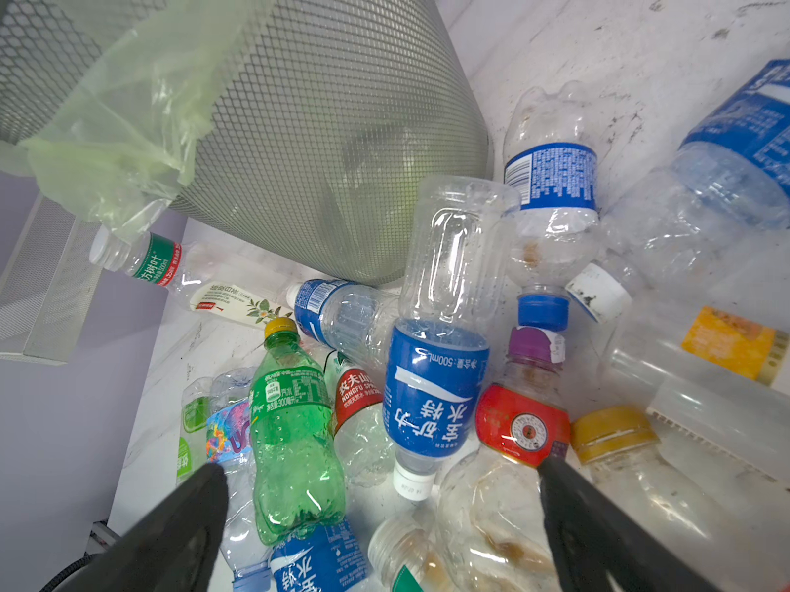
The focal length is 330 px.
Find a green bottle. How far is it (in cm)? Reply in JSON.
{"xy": [300, 475], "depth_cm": 23.0}
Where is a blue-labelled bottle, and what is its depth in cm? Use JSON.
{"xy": [464, 214], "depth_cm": 20.2}
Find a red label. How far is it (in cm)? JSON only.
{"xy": [524, 428], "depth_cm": 18.3}
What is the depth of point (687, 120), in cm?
22.6
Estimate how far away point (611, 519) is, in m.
0.068
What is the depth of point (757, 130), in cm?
15.5
